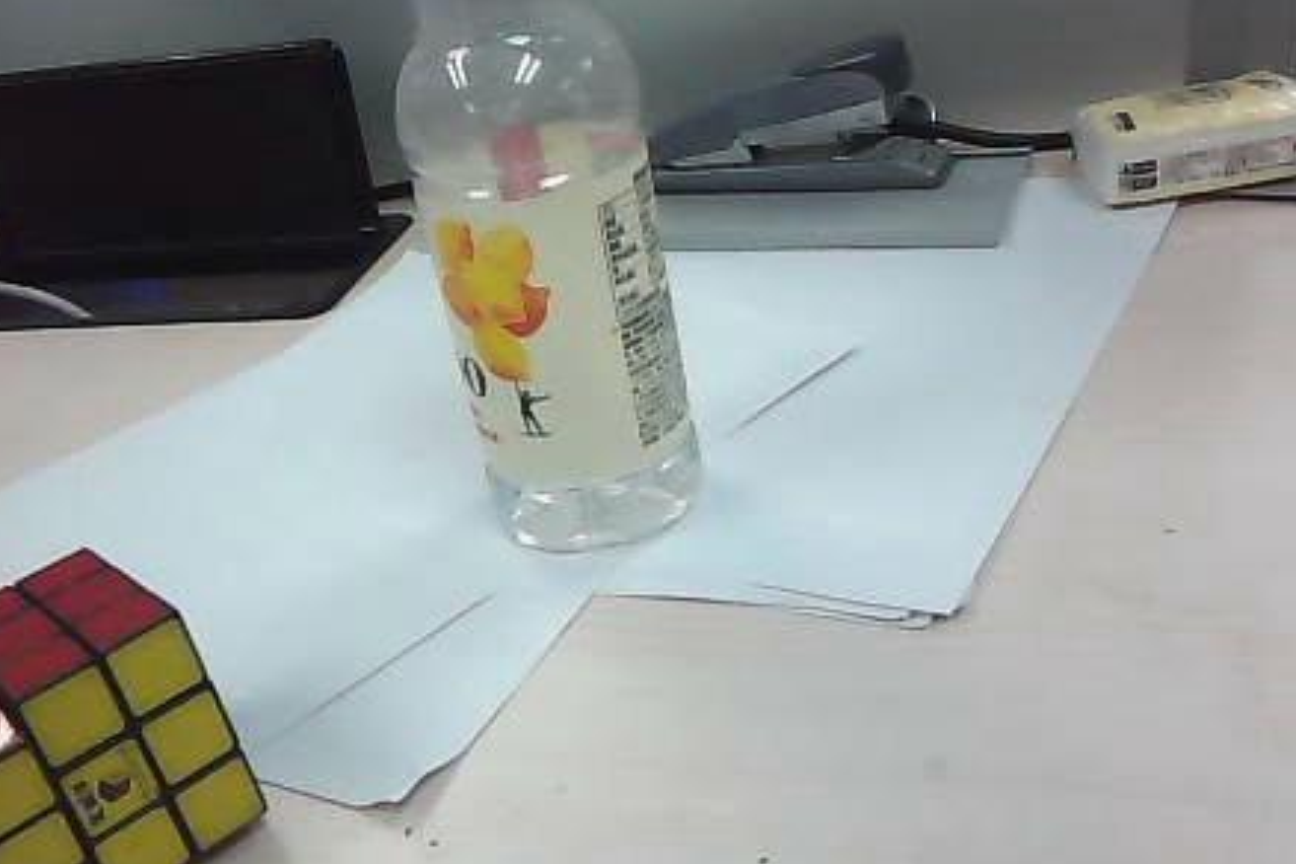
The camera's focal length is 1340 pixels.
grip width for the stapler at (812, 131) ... 2.0 inches.
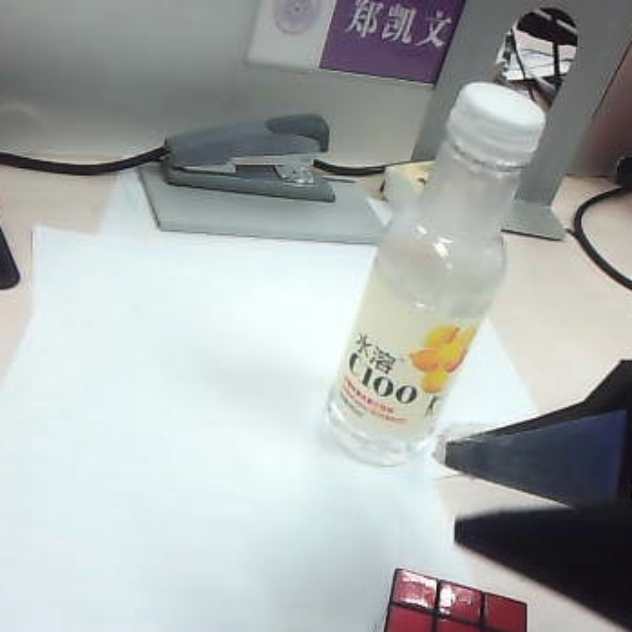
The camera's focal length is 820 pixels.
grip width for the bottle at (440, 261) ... 2.4 inches.
